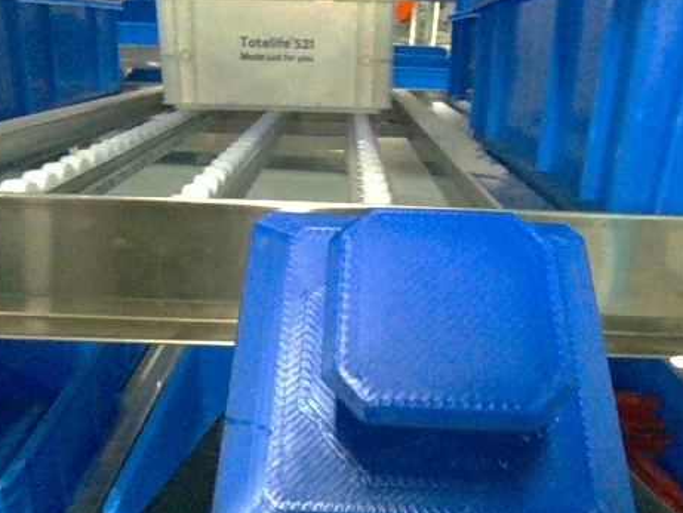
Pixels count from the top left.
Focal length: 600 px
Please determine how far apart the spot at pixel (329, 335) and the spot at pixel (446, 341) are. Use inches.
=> 0.5 in
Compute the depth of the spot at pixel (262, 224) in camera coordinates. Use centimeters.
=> 7.6 cm
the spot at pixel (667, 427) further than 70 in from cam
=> no
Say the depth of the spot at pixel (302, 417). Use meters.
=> 0.062 m
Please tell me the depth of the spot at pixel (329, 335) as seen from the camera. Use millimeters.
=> 60 mm
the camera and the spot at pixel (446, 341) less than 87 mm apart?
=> yes
